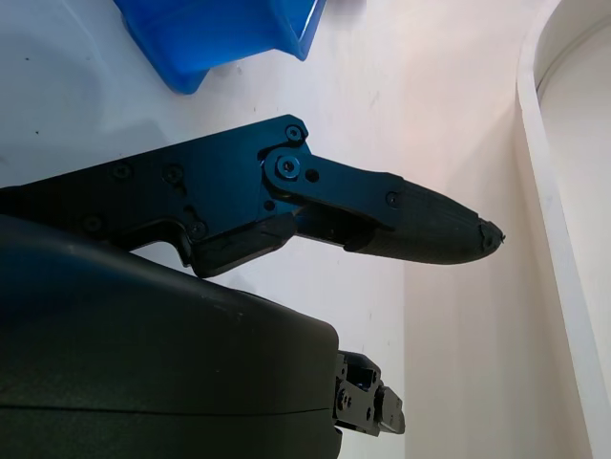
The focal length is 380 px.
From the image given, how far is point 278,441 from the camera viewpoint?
2.88 inches

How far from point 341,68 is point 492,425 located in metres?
0.494

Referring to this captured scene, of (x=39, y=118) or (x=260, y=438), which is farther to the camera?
(x=39, y=118)

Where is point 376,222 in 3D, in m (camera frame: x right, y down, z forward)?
(0.015, -0.002, 0.089)

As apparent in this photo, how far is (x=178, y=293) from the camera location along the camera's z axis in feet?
0.200

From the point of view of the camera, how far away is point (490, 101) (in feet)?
2.375

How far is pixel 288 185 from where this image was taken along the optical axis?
83 mm

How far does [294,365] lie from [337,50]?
406mm

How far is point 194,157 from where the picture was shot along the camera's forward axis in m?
0.079

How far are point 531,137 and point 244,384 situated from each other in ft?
1.939

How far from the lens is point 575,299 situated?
42.0 cm

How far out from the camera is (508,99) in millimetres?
714

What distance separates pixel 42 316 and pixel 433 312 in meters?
0.583

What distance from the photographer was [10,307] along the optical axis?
4.6cm

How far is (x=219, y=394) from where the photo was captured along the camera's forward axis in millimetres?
64

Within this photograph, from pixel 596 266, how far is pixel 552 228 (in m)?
0.183

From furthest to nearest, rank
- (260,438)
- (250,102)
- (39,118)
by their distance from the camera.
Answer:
(250,102), (39,118), (260,438)

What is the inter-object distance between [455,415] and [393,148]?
40.8cm

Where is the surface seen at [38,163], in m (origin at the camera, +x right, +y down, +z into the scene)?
(-0.091, -0.022, 0.123)

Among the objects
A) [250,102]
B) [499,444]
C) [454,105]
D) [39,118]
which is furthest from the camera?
[454,105]

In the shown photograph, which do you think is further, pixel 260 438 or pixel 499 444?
pixel 499 444

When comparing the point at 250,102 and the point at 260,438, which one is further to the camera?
the point at 250,102

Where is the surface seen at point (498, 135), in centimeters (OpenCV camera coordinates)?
(34.5, -17.7, 69.4)
